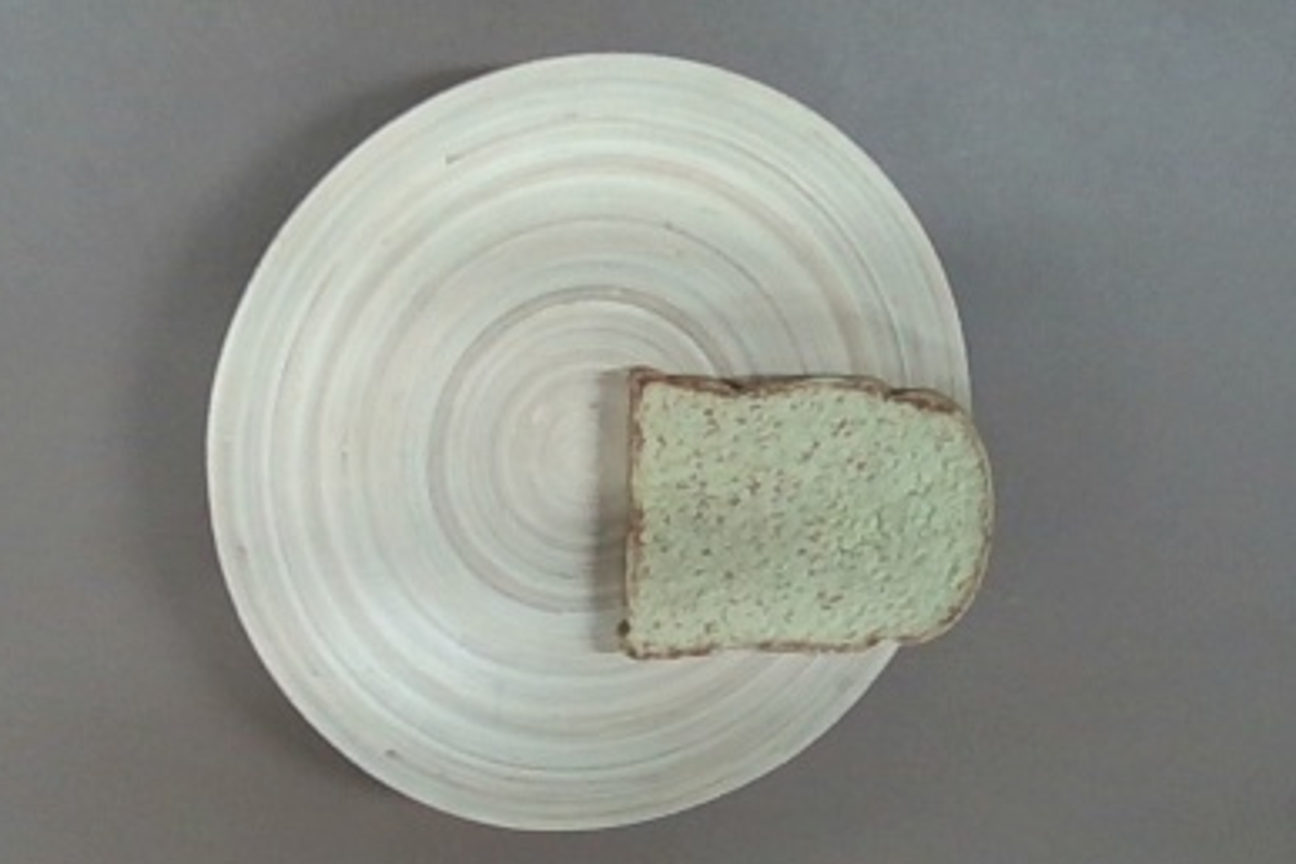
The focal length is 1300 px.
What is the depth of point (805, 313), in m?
0.513
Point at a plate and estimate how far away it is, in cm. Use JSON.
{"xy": [577, 219], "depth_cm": 48.7}
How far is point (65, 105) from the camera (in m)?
0.454
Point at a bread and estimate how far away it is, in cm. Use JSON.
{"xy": [808, 514], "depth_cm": 51.6}
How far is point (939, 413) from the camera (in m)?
0.502
